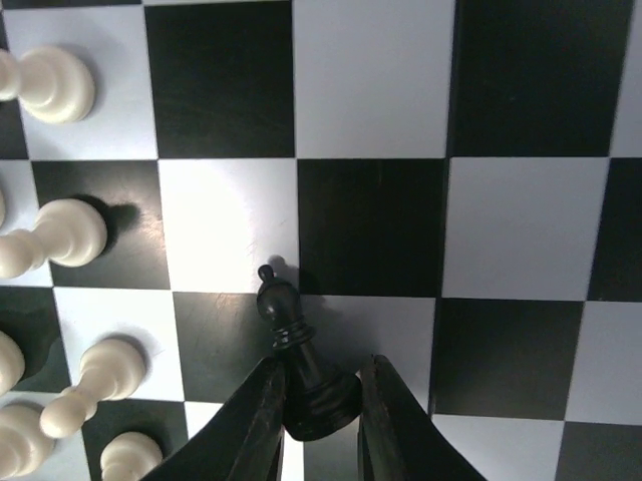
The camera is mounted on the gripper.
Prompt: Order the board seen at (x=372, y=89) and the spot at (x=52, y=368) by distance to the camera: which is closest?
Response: The board seen at (x=372, y=89).

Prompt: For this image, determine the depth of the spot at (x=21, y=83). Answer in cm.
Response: 7.2 cm.

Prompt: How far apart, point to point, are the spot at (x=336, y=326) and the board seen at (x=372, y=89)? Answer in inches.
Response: 2.1 in.

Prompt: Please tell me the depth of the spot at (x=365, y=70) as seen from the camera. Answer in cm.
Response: 8.0 cm.

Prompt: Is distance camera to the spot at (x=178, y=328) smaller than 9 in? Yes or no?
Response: Yes.

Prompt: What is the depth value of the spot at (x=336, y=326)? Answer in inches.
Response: 3.7 in.

